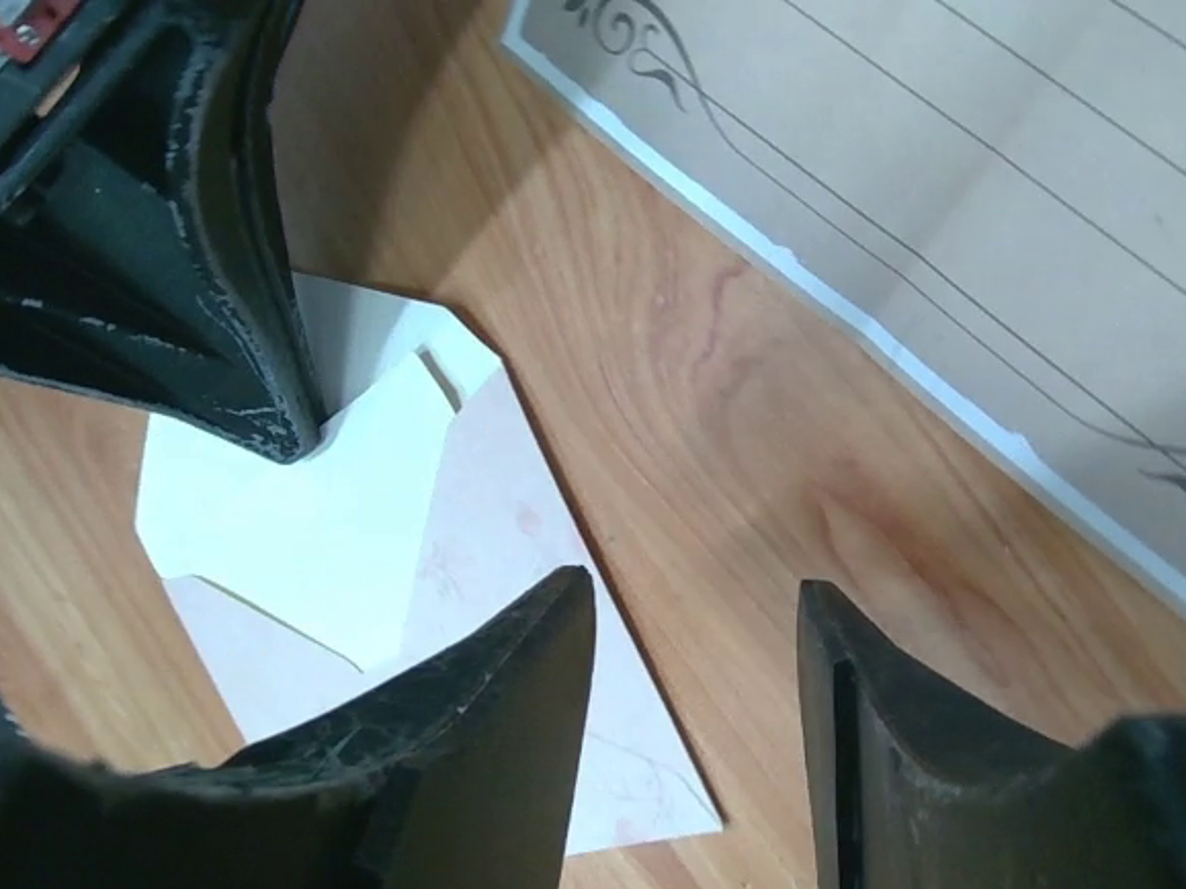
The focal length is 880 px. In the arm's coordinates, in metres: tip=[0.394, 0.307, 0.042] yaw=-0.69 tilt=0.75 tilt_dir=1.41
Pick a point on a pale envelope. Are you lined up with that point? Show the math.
Pale envelope: at (341, 562)
Spot straight below the gripper: (753, 548)
Offset right in the image ≈ -0.121 m
Offset up in the image ≈ -0.021 m
Image right, in the arm's axes = (cos(yaw), sin(yaw)) = (cos(-0.69), sin(-0.69)) = (0.771, -0.637)
Image up, in the arm's axes = (-sin(yaw), cos(yaw)) = (0.637, 0.771)
Move = offset right * image right + offset up * image up = -0.121 * (0.771, -0.637) + (-0.021) * (0.637, 0.771) = (-0.107, 0.061) m
Goal = tip + move = (0.394, 0.307) + (-0.107, 0.061) = (0.287, 0.368) m
Length of the move = sqrt((-0.107)^2 + 0.061^2) = 0.123 m
Lined up (within 0.02 m)? 0.123 >= 0.02, so no
